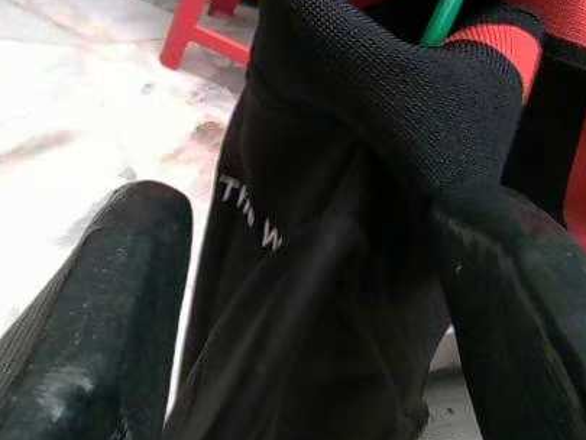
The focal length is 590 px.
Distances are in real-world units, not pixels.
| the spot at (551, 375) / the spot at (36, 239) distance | 101.0 centimeters |
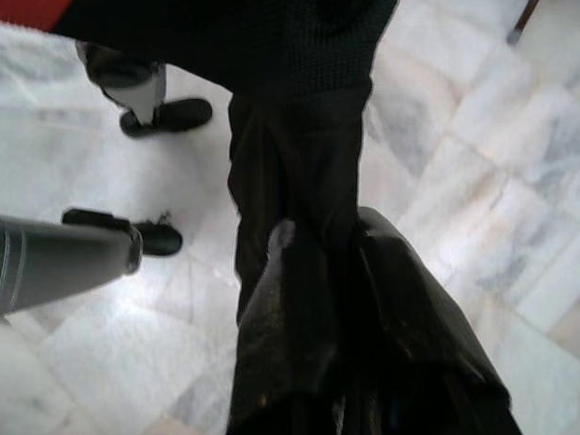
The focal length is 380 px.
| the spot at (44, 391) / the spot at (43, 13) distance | 92.5 centimeters |
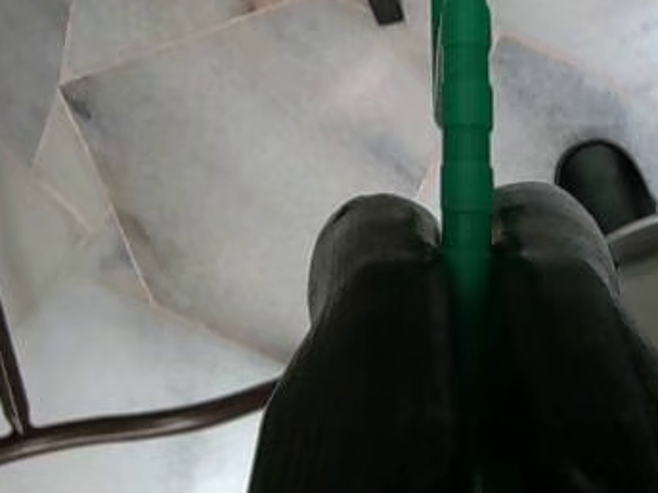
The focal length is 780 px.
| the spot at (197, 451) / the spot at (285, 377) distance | 70.7 centimeters |
